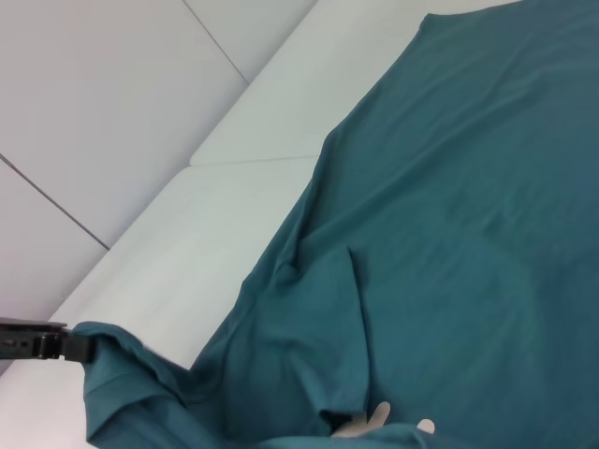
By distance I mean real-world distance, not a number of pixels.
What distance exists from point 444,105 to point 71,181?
22.35 inches

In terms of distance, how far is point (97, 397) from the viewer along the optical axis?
1.239 ft

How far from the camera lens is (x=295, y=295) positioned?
1.645 ft

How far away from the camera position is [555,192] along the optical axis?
1.351ft

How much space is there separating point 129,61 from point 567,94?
665 mm

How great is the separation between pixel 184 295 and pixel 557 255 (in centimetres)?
40.7

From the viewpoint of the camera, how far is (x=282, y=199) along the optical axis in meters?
0.659

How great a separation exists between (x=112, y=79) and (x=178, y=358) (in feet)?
1.677

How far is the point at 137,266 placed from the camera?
2.546 feet

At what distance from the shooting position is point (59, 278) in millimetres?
860

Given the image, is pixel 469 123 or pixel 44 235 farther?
pixel 44 235

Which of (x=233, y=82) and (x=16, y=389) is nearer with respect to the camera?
(x=16, y=389)

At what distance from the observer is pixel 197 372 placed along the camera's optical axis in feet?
1.628

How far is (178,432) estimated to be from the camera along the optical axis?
0.377 metres

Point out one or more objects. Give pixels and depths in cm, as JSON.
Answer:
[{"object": "shirt", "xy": [468, 233], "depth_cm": 43.5}]

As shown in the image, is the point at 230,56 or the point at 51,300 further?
the point at 230,56

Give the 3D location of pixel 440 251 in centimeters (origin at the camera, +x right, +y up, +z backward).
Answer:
(10.5, -1.9, -43.9)

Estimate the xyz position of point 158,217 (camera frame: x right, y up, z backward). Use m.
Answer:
(-0.220, 0.014, -0.854)
